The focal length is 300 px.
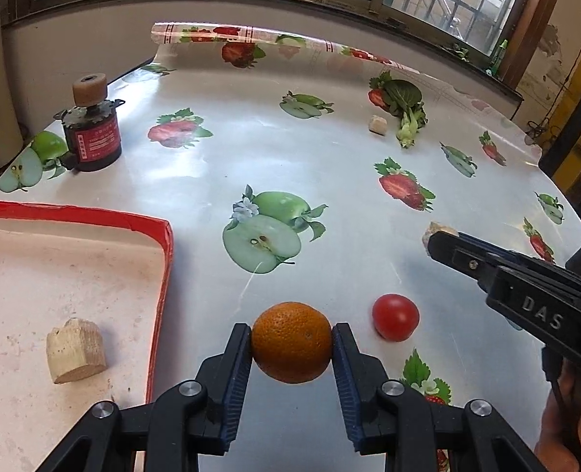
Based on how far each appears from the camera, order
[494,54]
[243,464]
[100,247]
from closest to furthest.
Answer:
[243,464]
[100,247]
[494,54]

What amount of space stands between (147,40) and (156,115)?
1139 mm

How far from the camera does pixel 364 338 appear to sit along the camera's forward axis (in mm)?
195

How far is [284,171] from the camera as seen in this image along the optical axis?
296mm

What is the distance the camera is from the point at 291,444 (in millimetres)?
140

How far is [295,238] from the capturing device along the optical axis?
0.240 metres

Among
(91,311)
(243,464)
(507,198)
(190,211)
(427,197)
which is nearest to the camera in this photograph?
(243,464)

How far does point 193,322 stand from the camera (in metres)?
0.177

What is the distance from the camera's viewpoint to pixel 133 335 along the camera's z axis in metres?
0.158

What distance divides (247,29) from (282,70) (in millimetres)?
105

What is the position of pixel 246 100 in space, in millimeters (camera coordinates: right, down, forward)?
(-61, -194, 391)

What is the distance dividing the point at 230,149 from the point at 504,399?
35.7 cm

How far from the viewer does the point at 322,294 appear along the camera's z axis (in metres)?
0.211

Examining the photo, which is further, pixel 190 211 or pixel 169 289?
pixel 190 211

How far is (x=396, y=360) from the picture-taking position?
18.7cm

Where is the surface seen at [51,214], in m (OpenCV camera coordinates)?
(-0.175, -0.019, 0.168)

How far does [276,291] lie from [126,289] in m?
0.104

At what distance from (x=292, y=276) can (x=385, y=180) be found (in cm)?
18.1

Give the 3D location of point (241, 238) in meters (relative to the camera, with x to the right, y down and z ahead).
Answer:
(-0.038, 0.002, 0.230)

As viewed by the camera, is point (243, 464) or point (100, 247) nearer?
point (243, 464)

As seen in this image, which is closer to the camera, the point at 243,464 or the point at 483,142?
the point at 243,464

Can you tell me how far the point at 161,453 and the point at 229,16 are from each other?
1351 mm

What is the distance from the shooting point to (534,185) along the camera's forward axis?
48.9cm
